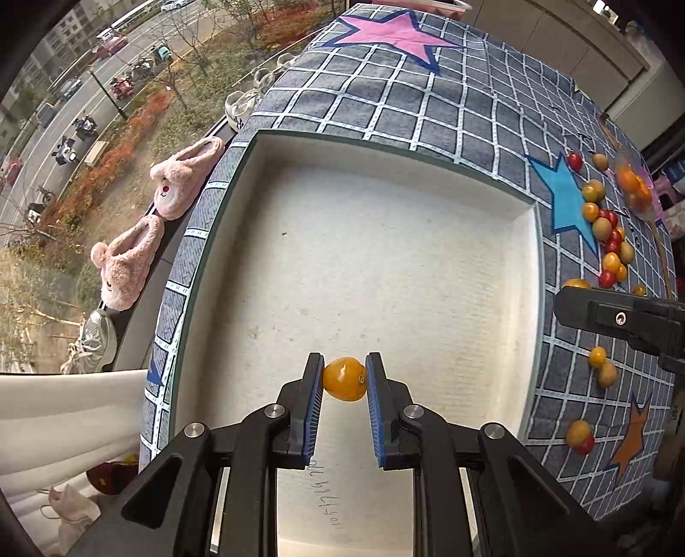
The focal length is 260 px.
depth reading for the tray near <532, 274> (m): 0.159
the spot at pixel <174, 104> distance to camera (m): 1.349
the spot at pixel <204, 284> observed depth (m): 0.137
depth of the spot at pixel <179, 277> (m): 0.169
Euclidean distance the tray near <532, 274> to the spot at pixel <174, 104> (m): 2.405
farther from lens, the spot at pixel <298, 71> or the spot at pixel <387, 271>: spot at pixel <298, 71>
